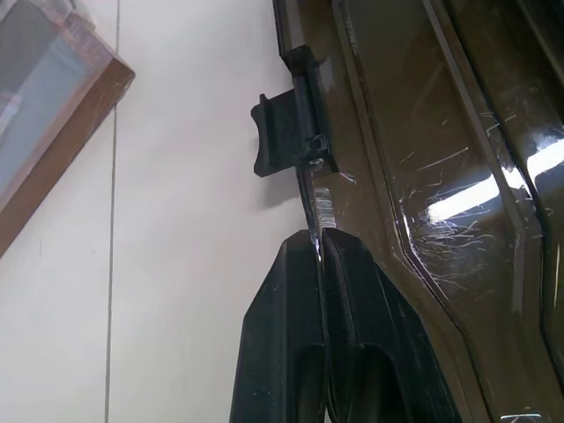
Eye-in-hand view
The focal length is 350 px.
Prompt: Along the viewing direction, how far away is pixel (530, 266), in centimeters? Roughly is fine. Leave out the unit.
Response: 9

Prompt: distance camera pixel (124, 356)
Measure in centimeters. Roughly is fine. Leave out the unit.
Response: 15

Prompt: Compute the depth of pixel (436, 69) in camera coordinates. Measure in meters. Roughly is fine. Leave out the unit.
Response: 0.12

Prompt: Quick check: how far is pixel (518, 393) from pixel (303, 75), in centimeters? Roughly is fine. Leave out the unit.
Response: 12

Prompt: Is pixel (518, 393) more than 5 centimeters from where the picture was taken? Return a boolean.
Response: true

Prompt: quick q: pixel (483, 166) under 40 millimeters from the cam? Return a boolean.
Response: false

